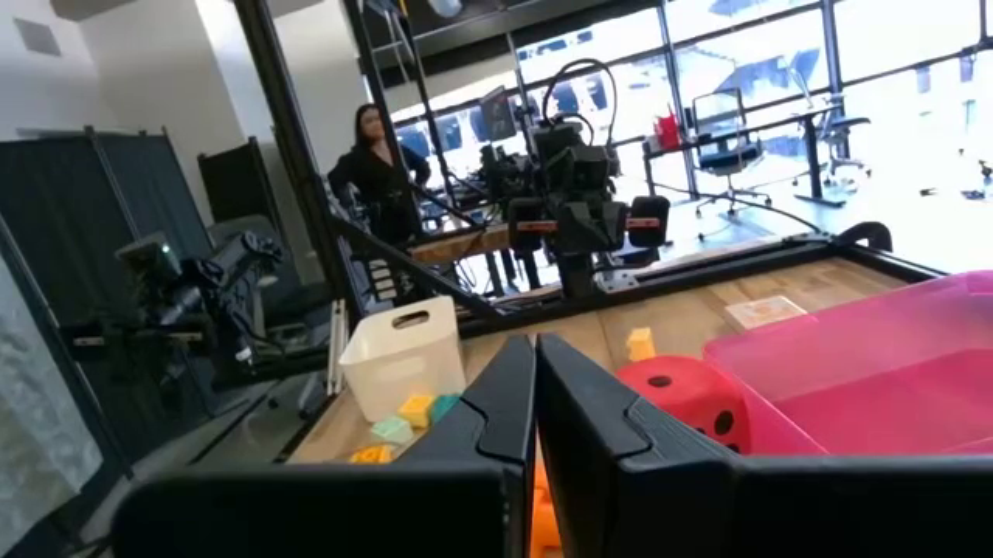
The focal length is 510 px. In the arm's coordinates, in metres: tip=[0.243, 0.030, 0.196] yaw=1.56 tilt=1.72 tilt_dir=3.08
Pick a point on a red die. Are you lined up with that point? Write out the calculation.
Red die: at (683, 394)
Going straight down, the gripper lands: below the picture
Error right in the picture ≈ 0.080 m
Error up in the picture ≈ 0.209 m
Picture right, in the arm's axes = (cos(yaw), sin(yaw)) = (cos(1.56), sin(1.56)) = (0.011, 1.000)
Picture up, in the arm's axes = (-sin(yaw), cos(yaw)) = (-1.000, 0.011)
Move = error right × picture right + error up × picture up = 0.080 × (0.011, 1.000) + 0.209 × (-1.000, 0.011) = (-0.208, 0.082) m
Target = tip + move = (0.243, 0.030) + (-0.208, 0.082) = (0.035, 0.112) m
Distance to move = √((-0.208)² + 0.082²) = 0.224 m
Lined up (within 0.02 m)? 0.224 ≥ 0.02, so no
